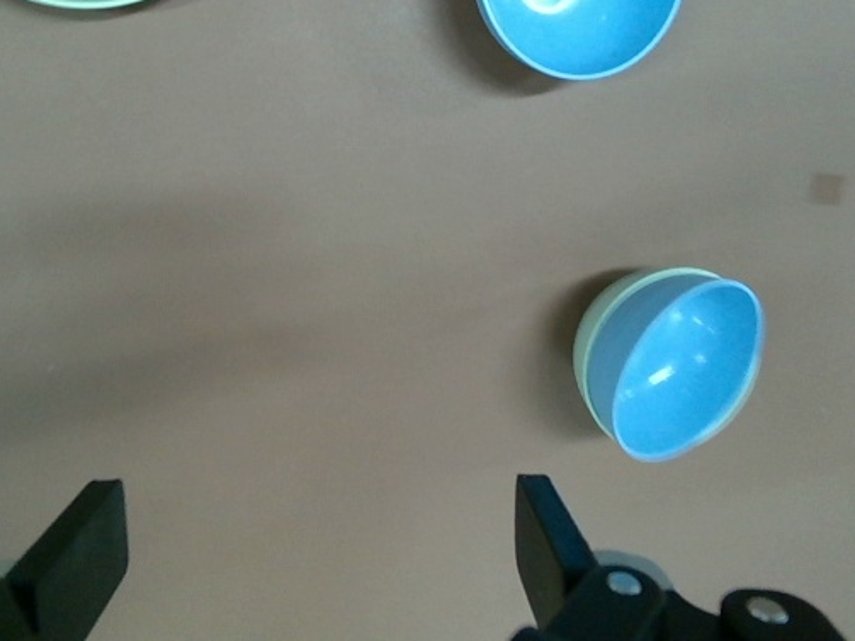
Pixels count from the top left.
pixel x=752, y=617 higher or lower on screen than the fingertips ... lower
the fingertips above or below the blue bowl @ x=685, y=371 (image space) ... below
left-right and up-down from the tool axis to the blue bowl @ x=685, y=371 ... right 24.5 cm, then down 6.2 cm
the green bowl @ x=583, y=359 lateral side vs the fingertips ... right
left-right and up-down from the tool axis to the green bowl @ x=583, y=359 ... right 15.8 cm, then down 4.4 cm
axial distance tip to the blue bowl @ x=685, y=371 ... 31.3 cm
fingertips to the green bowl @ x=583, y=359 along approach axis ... 28.1 cm
